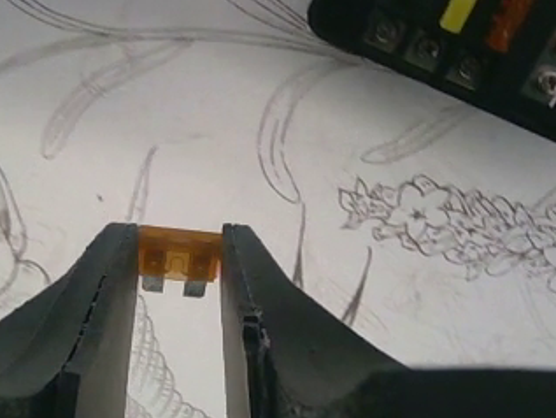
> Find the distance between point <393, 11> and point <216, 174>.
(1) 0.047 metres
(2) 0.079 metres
2
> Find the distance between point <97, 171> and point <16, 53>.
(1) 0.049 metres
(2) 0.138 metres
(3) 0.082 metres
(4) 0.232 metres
1
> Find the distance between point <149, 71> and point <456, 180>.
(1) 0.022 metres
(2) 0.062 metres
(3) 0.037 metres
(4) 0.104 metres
4
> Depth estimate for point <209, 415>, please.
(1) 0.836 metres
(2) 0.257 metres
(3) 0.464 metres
2
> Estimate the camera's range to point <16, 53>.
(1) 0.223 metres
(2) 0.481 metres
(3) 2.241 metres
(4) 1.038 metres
1
